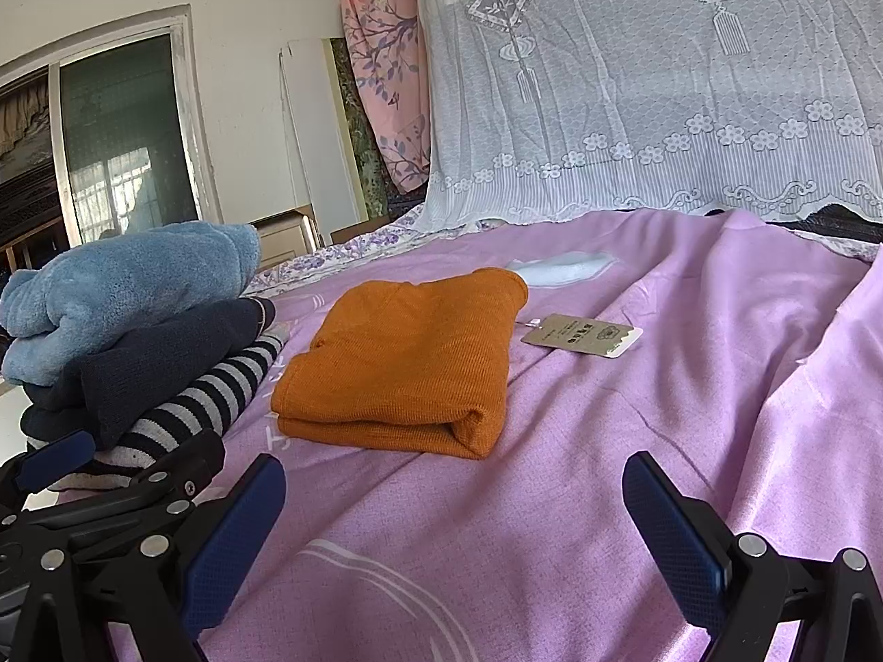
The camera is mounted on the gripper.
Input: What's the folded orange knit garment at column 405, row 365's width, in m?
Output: 0.146 m
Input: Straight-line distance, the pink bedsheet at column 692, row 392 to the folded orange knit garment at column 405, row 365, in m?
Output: 0.189 m
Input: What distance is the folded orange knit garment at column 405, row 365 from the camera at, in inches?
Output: 11.0 in
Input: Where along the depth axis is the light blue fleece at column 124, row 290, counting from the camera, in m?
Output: 0.231 m
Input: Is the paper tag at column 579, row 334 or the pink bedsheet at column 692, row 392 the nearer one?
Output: the pink bedsheet
